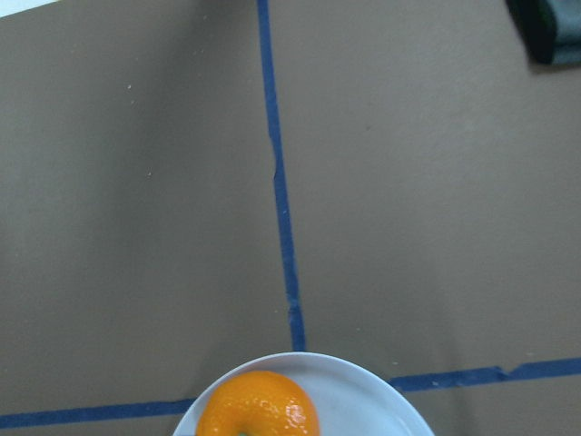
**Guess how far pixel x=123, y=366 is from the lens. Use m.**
0.316m

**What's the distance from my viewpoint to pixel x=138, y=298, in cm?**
32.9cm

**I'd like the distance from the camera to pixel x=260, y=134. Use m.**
0.347m

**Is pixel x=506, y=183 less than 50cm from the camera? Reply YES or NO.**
YES

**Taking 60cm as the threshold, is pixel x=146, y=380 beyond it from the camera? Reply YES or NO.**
NO

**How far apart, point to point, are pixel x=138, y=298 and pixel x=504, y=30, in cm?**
35.6cm

